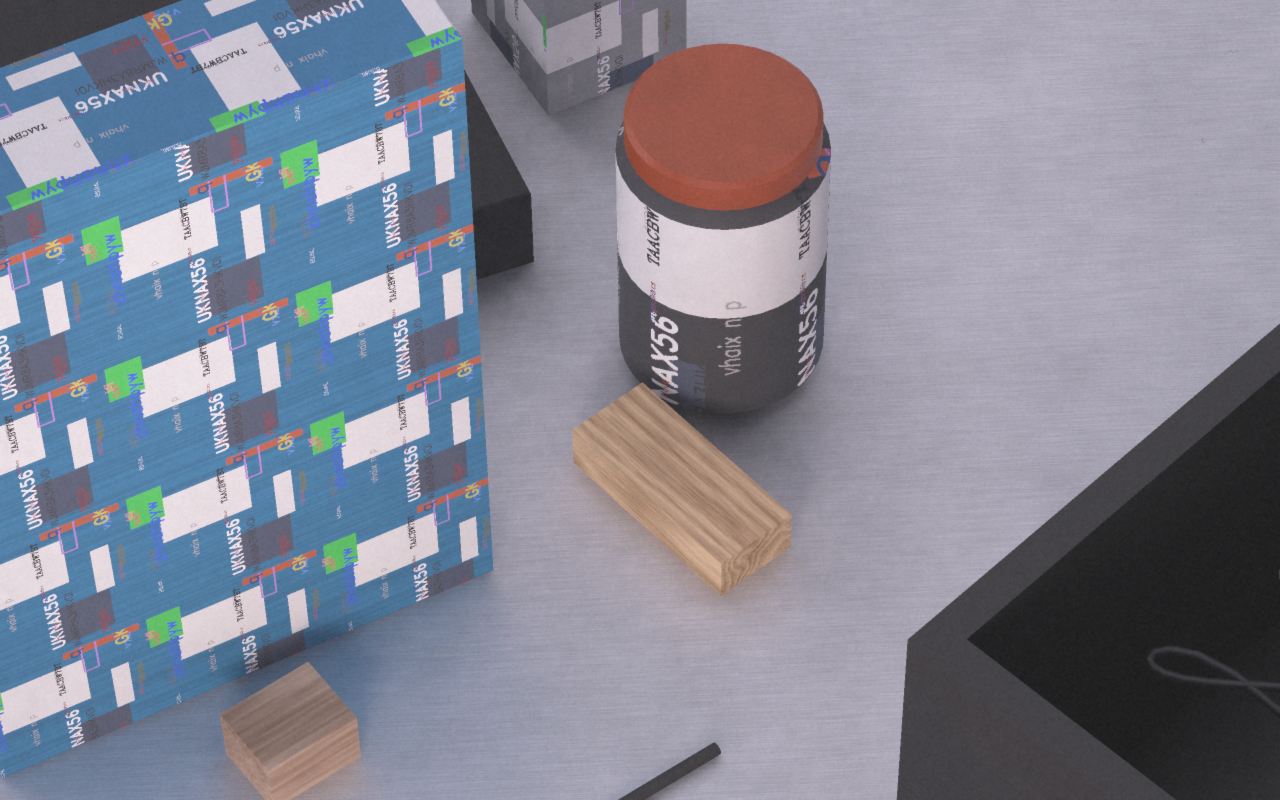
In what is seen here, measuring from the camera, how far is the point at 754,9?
175.6cm

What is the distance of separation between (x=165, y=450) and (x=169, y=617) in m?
0.090

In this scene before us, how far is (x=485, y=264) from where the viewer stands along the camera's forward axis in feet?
5.439

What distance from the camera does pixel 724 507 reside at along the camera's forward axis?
1566mm

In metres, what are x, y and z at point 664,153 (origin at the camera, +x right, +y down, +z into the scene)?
(0.009, -0.089, 1.527)

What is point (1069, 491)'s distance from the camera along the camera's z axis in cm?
159.5

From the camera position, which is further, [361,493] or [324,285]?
[361,493]

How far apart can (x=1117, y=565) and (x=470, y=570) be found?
27.4 centimetres

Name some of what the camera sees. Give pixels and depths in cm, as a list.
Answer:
- block [291, 734]: 149.8 cm

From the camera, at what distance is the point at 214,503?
1.463 metres

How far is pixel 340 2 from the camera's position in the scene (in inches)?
53.69

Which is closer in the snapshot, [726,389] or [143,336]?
[143,336]

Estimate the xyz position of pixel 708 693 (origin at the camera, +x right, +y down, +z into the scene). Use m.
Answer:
(0.025, 0.106, 1.537)

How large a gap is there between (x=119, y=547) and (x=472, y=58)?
360 mm

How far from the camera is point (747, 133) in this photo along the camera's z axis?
153.3 centimetres

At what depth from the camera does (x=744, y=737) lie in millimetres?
1525

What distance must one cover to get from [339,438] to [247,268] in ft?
0.351

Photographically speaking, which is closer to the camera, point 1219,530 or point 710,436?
point 1219,530
